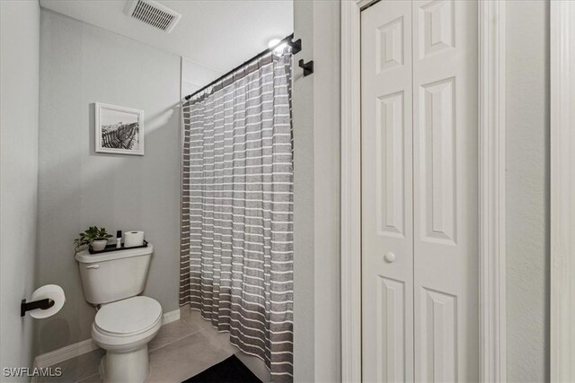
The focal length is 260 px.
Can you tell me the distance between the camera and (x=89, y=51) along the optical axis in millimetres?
1897

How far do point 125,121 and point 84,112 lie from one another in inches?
10.3

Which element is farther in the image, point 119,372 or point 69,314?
point 69,314

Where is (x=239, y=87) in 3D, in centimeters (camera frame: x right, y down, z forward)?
(-34, -74, 183)

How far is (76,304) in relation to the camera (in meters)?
1.86

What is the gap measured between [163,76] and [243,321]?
6.94 ft

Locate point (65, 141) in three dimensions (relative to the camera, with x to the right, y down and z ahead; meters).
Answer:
(-1.57, -0.35, 1.81)

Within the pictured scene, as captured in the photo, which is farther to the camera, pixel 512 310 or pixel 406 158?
pixel 406 158

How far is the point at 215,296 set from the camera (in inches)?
79.8

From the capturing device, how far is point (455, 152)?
0.68 meters

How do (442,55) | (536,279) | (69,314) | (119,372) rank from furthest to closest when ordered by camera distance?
(69,314) > (119,372) > (442,55) > (536,279)

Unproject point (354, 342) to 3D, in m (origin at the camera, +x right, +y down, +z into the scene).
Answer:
(0.23, 0.51, 0.88)

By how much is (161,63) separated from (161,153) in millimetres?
788

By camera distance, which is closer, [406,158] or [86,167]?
[406,158]

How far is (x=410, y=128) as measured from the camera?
0.77 m

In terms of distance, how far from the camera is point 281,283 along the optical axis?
145 cm

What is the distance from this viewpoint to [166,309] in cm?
228

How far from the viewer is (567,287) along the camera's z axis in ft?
1.67

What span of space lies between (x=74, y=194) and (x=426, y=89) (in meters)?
2.25

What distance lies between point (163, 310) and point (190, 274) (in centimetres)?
38

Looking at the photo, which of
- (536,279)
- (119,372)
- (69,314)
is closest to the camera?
(536,279)

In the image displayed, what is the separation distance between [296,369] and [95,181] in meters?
1.91

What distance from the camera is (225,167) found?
194cm
